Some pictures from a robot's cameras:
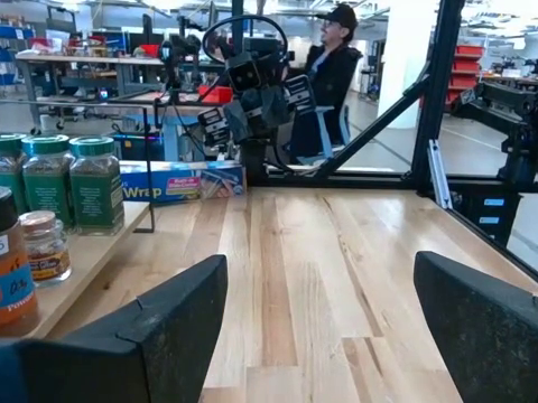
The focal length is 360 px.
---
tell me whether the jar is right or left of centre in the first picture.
left
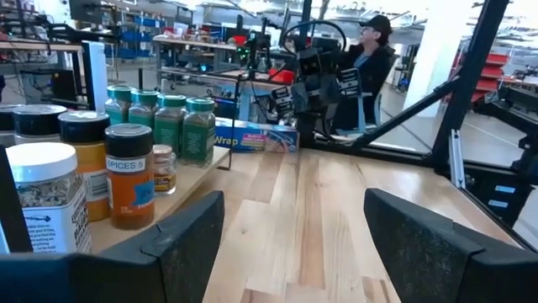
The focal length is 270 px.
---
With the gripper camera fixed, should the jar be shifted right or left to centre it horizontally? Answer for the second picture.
right
